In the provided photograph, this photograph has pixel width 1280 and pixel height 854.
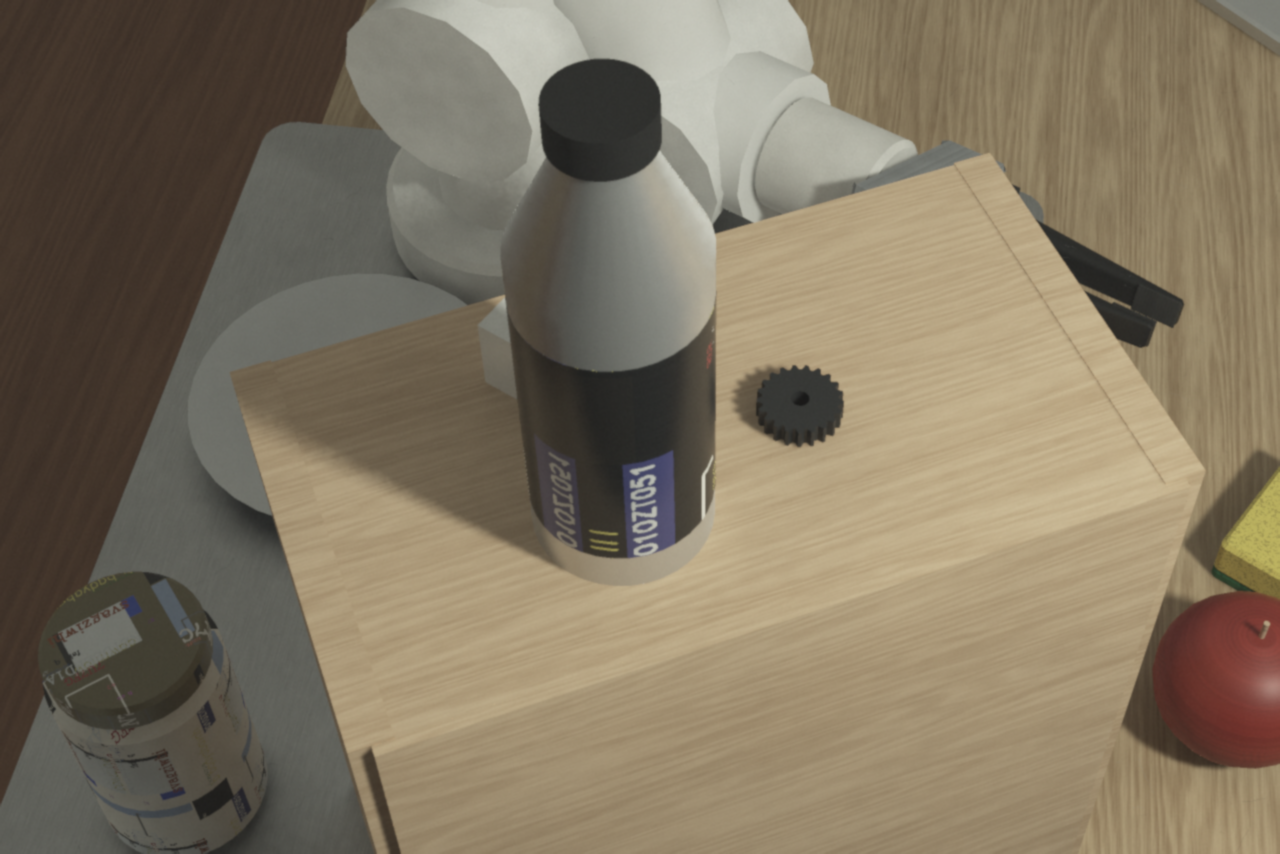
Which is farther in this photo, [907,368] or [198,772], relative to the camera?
[198,772]

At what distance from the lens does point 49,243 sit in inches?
89.89

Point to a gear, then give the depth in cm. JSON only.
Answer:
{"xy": [799, 406], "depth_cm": 63.3}

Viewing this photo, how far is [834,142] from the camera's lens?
0.966 meters

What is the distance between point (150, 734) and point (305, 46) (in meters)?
1.813

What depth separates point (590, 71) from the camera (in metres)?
0.490

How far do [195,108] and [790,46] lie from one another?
1.532m

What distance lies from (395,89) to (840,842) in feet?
1.441

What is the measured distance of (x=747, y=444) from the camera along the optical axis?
634 millimetres

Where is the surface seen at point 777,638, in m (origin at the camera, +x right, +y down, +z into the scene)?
(0.041, 0.064, 0.599)

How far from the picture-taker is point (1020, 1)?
1198 mm

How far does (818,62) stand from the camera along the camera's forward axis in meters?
1.170

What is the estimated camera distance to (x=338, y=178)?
1.119 m

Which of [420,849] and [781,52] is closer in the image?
[420,849]

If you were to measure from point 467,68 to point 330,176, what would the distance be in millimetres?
216

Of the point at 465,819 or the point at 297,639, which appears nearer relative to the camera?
the point at 465,819

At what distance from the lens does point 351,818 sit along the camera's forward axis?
0.876 m

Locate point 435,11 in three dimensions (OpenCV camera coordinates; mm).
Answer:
(-94, -191, 916)
